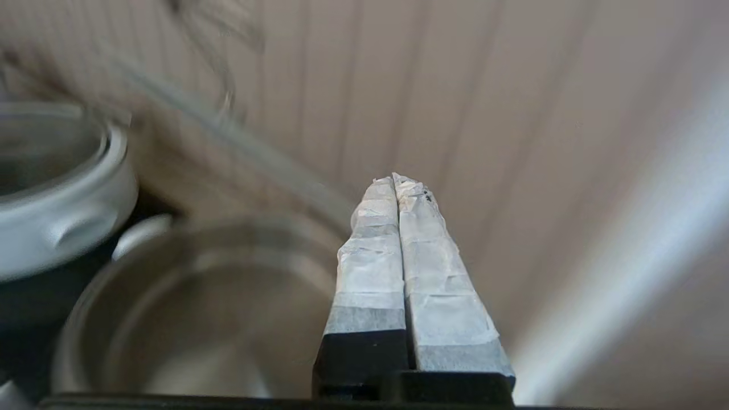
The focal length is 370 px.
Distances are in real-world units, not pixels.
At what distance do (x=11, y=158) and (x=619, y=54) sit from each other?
2.903 feet

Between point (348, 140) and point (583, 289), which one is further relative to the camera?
point (348, 140)

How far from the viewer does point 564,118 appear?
13.62 inches

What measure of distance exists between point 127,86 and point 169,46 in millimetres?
201

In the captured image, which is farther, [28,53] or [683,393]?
[28,53]

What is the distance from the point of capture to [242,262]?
1.811 ft

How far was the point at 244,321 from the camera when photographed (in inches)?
19.66

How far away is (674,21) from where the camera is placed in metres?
0.276

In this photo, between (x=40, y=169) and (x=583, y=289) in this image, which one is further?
(x=40, y=169)

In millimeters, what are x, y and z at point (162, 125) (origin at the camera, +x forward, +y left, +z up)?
(738, 412, 164)

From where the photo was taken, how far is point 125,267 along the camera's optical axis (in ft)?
1.474

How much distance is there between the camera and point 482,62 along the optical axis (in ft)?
1.184

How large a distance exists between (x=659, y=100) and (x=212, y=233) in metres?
0.539

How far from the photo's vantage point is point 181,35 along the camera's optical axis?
1.895ft

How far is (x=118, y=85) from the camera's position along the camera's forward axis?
29.39 inches

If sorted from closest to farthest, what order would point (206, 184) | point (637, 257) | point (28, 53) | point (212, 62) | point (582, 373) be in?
point (637, 257)
point (582, 373)
point (212, 62)
point (206, 184)
point (28, 53)

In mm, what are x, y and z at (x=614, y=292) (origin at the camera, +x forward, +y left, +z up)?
(400, -278, -96)

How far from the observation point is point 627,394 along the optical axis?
45.2 cm

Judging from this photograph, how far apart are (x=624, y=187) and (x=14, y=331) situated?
2.399 feet

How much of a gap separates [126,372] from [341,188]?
1.168 feet

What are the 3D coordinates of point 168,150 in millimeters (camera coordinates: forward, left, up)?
(775, 420, 118)

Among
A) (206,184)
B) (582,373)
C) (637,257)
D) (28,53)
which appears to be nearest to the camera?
(637,257)

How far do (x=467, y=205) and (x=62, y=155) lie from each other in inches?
27.43
